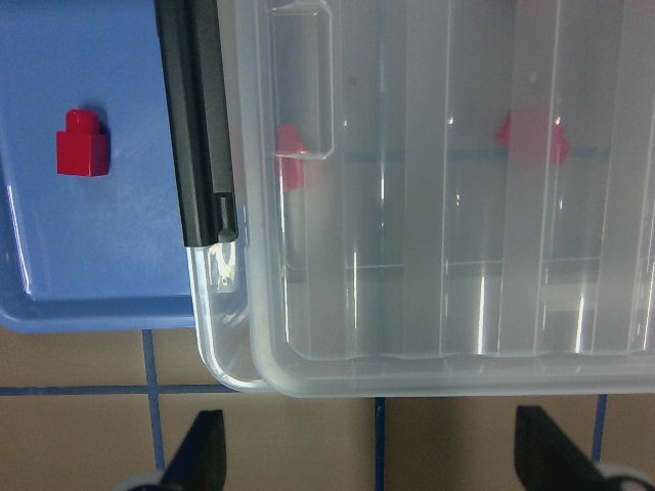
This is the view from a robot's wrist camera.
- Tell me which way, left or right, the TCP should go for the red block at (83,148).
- left
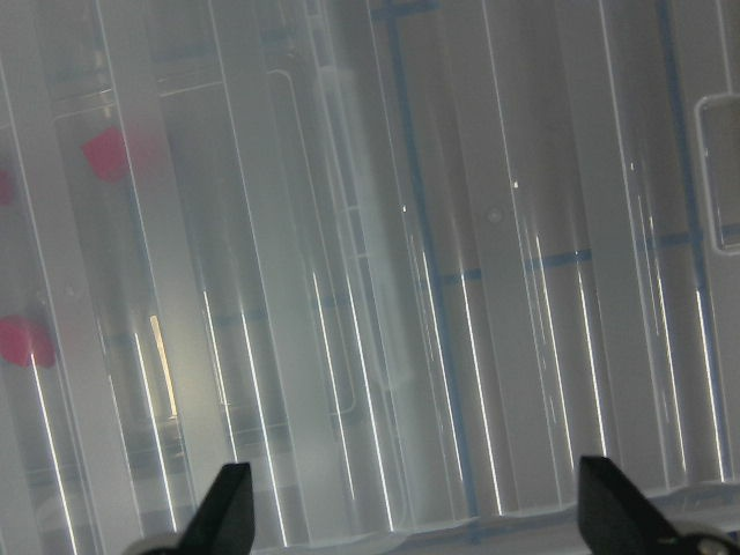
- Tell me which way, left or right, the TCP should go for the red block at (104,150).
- left
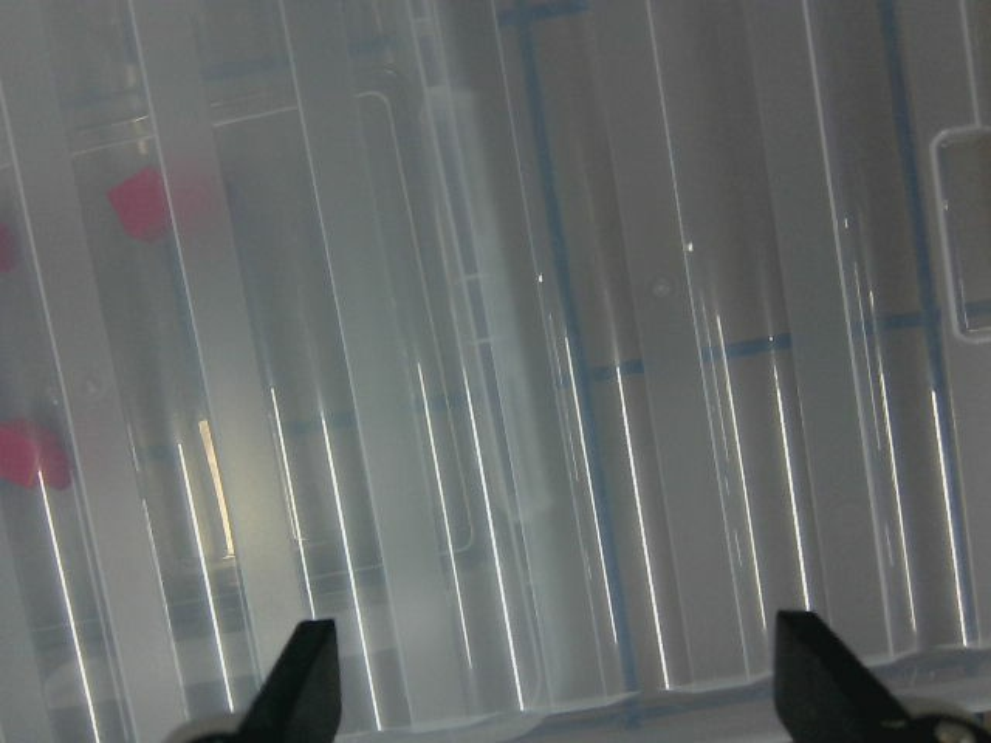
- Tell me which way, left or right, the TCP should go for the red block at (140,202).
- left
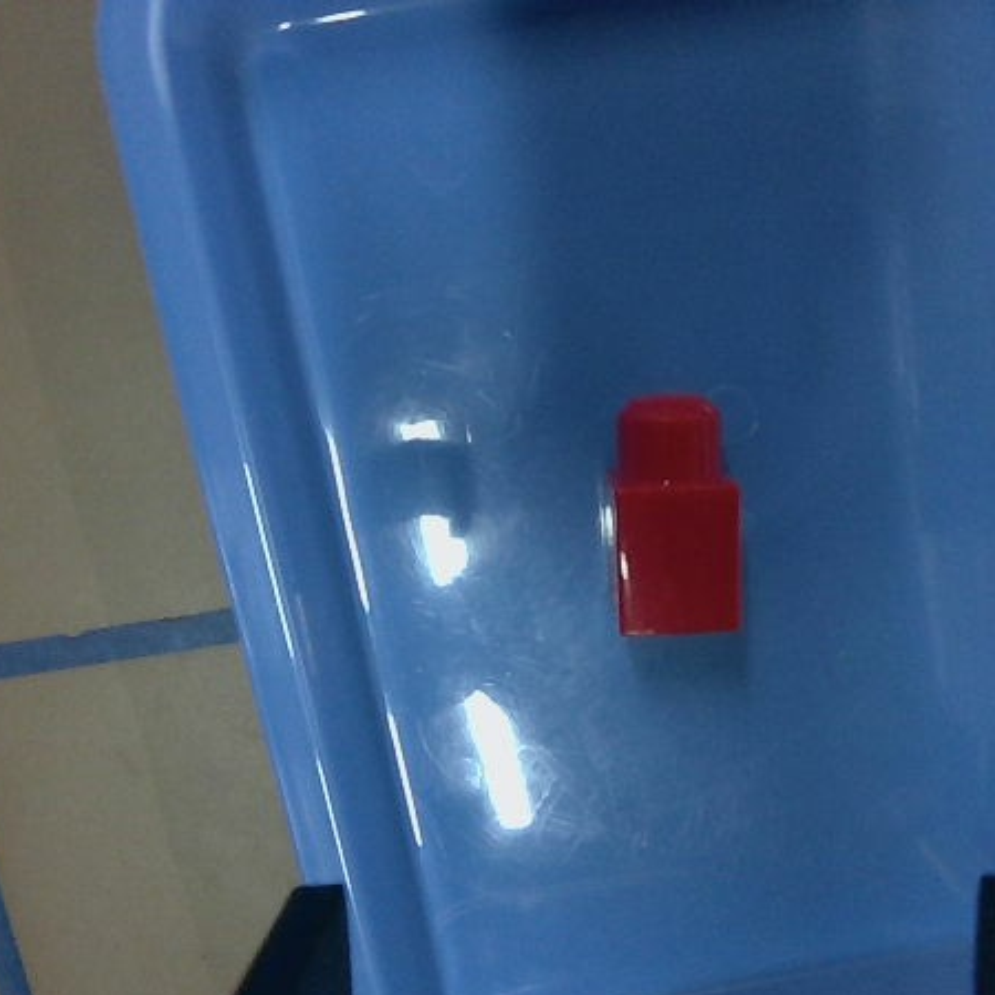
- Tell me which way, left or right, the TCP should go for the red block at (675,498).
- right
